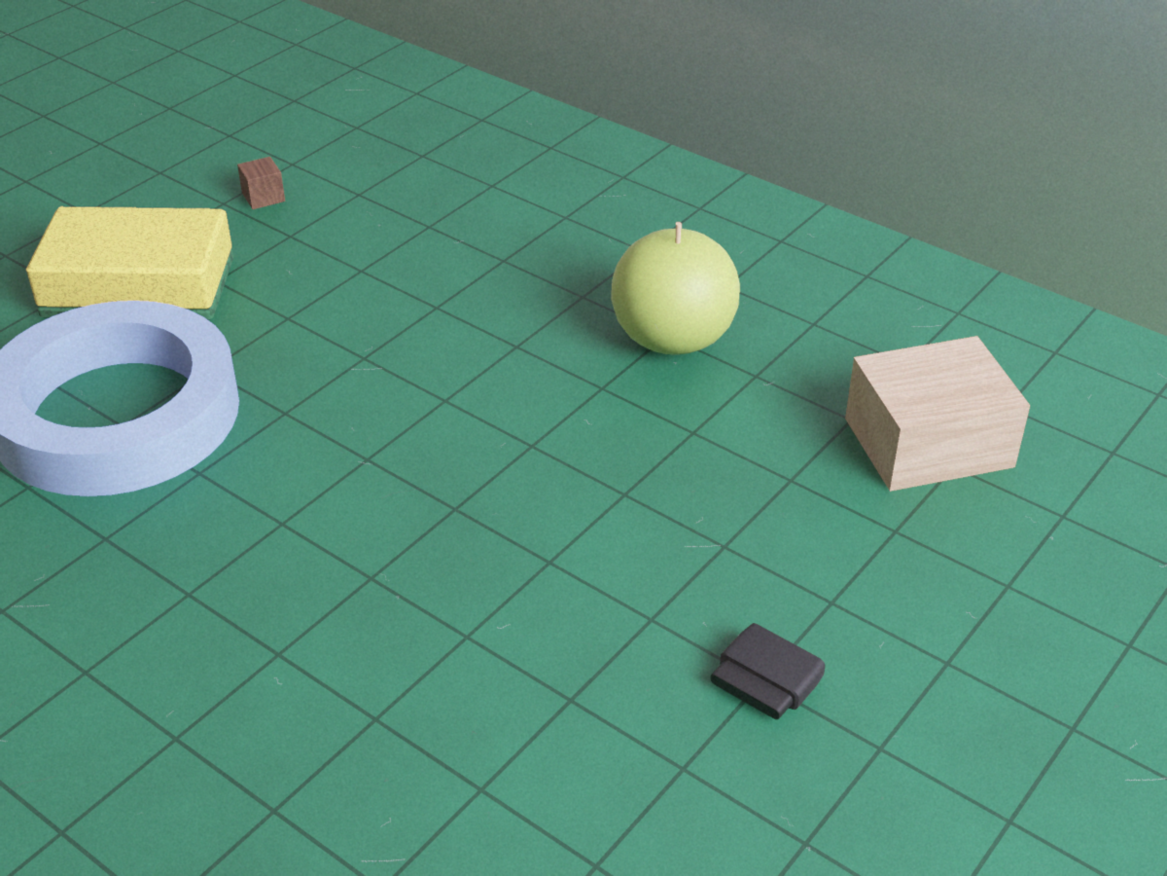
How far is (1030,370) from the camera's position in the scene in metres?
0.745

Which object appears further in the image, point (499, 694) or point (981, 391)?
point (981, 391)

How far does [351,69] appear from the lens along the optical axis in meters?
0.972

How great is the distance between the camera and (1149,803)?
558mm

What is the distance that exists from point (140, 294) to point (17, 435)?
118 millimetres

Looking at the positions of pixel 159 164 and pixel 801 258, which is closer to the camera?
pixel 801 258

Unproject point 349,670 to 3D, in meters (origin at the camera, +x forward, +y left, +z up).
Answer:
(0.605, 0.090, -0.090)

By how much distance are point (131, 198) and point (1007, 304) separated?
47.1 centimetres

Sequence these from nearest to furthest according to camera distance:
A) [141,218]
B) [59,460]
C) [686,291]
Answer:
1. [59,460]
2. [686,291]
3. [141,218]

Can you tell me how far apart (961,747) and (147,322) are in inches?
16.27

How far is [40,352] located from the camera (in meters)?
0.717

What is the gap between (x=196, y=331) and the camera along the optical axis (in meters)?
0.728

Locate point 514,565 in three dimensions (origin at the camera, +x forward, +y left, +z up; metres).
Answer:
(0.647, 0.028, -0.052)

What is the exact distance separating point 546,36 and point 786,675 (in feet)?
2.275

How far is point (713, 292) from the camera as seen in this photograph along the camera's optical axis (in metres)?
0.720

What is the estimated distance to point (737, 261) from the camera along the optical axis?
0.814 m

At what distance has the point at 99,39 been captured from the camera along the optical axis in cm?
100.2
